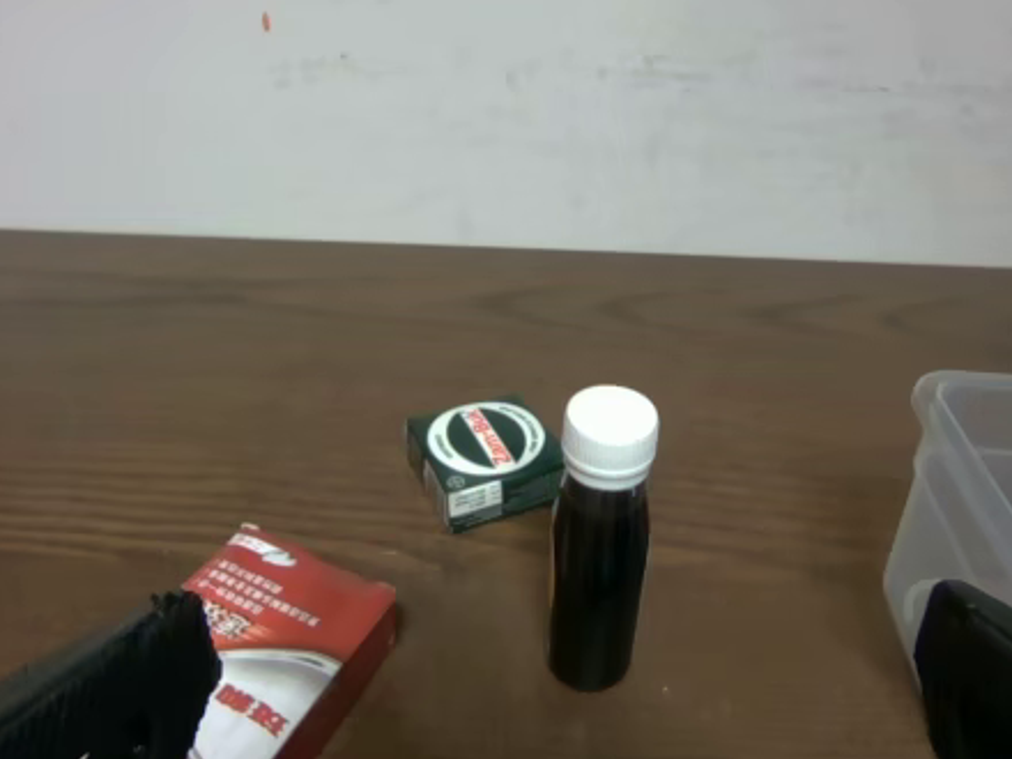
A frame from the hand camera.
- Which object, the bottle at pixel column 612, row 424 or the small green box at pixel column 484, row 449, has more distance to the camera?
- the small green box
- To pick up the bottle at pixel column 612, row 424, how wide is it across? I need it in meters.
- 0.031 meters
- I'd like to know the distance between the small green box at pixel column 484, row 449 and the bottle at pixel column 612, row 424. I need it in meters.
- 0.133 meters
